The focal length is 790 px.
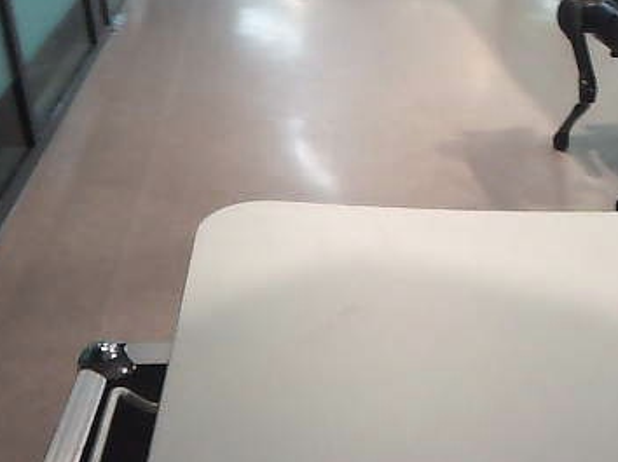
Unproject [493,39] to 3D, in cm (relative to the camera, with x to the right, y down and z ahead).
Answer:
(74.6, -77.9, 315.4)

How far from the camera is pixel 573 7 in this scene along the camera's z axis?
2.060 metres

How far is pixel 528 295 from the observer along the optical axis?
514 millimetres

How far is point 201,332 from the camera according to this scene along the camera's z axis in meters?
0.484

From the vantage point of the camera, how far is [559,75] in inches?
109.82

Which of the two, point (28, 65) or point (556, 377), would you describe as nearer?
point (556, 377)

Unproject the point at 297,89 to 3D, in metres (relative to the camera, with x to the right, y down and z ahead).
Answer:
(-0.039, -0.488, 2.708)

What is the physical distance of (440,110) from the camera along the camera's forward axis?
253.9 cm

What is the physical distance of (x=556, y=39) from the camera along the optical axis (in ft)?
10.301

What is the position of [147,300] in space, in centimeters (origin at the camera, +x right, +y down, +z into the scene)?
(-33.8, 14.6, 168.5)

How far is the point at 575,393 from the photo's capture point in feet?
1.434

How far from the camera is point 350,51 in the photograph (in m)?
3.049

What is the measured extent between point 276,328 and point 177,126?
2047 millimetres

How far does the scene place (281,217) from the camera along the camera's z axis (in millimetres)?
598

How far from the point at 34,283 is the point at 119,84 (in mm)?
1184

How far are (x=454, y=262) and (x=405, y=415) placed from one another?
0.501ft

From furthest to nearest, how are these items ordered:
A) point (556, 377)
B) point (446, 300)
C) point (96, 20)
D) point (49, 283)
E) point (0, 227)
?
1. point (96, 20)
2. point (0, 227)
3. point (49, 283)
4. point (446, 300)
5. point (556, 377)

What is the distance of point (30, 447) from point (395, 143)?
1.352m

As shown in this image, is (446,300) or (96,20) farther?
(96,20)

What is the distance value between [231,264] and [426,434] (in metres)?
0.194

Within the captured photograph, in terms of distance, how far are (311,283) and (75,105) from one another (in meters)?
2.259

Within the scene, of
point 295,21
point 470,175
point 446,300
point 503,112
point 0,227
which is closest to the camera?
point 446,300

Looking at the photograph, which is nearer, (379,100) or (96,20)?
(379,100)
